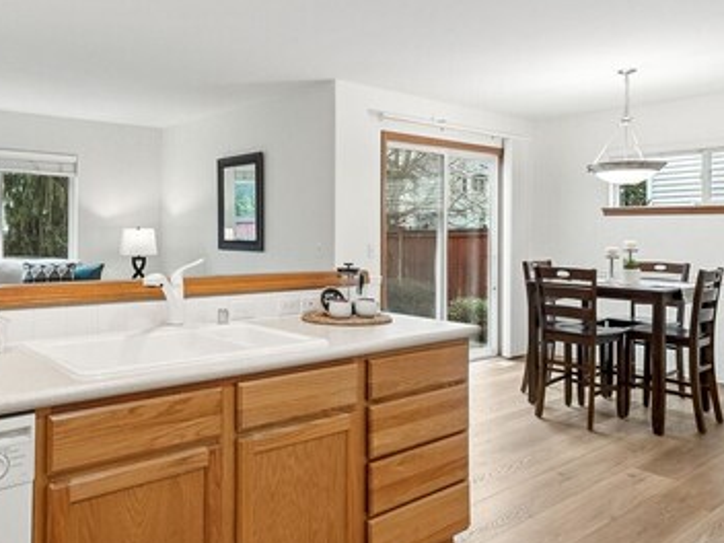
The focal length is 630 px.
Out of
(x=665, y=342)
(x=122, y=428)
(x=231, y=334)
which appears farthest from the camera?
(x=665, y=342)

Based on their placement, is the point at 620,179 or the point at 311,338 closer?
the point at 311,338

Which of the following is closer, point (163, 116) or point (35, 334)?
point (35, 334)

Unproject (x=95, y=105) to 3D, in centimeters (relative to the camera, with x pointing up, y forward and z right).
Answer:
(144, 510, -231)

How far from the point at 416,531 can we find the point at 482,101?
3805mm

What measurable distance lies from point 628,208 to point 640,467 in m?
2.78

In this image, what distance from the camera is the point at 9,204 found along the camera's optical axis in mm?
5360

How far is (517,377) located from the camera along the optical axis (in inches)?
211

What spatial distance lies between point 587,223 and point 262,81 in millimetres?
3255

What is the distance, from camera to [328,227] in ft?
14.6

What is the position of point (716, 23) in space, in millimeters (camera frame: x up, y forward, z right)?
(1259, 3385, 1753)

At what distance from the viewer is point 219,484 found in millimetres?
1703

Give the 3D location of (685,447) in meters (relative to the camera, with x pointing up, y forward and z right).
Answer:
(-0.95, 3.88, 1.74)

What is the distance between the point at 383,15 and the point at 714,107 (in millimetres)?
3326

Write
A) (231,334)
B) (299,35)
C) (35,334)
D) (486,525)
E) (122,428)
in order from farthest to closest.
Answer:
(299,35), (486,525), (231,334), (35,334), (122,428)

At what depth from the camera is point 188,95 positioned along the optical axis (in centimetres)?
475

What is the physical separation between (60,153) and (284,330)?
14.5ft

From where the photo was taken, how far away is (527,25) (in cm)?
331

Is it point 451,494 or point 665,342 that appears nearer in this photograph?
point 451,494

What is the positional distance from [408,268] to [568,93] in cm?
180

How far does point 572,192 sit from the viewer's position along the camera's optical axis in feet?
19.8

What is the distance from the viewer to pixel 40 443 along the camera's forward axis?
1.35 meters

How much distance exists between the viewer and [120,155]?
6.00m
